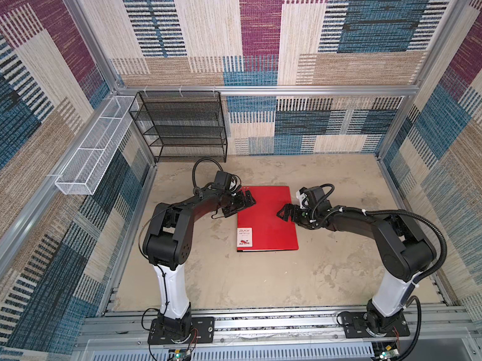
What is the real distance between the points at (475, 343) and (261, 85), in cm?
112.0
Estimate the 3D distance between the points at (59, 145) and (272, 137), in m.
0.823
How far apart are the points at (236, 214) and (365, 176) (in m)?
0.652
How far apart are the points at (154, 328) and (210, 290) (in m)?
0.199
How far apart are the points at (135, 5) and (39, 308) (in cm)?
90.5
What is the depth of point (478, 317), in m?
0.738
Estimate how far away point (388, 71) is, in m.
0.936
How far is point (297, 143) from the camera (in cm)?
122.0
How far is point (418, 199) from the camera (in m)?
0.994
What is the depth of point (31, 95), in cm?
60.4
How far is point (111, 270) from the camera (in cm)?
92.0
